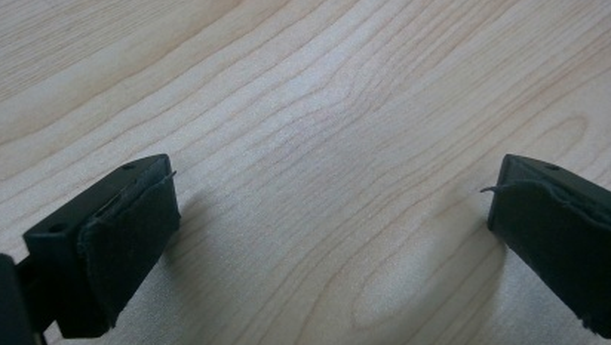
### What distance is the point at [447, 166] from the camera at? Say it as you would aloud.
one hundred three millimetres

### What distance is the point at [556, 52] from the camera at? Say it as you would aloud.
one hundred twenty-one millimetres

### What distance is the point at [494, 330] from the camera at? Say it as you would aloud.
eighty-five millimetres

